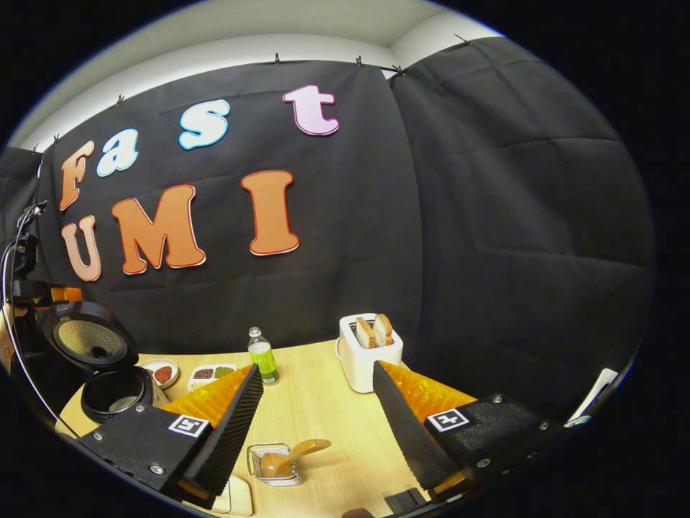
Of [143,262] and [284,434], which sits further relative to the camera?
[143,262]

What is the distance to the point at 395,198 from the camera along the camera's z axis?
0.840m

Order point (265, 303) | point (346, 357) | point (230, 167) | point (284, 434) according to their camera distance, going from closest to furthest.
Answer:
point (284, 434), point (346, 357), point (230, 167), point (265, 303)

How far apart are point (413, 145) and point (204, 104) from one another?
0.855 m

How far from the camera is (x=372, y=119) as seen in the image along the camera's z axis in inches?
30.10

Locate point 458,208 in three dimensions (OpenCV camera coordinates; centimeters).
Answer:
(40.0, -19.5, 71.5)

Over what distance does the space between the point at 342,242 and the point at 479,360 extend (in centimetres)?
70.4

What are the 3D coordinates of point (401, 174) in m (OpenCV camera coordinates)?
(0.231, -0.373, 0.835)

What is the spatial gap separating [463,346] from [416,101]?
1119 millimetres

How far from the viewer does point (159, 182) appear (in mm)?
554

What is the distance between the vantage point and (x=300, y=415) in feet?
1.391

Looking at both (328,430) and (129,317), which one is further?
(129,317)

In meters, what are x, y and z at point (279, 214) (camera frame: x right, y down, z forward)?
(-0.213, -0.170, 0.723)

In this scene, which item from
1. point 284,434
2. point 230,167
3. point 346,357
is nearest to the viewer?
point 284,434

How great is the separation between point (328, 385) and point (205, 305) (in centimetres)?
51.8

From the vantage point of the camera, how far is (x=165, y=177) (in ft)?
1.836

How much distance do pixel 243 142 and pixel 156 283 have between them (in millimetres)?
644

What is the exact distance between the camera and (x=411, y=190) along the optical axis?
33.74 inches

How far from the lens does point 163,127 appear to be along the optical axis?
19.89 inches

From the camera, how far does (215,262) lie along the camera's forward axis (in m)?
0.684

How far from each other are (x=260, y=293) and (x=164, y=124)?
82.7 centimetres

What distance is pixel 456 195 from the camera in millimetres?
711
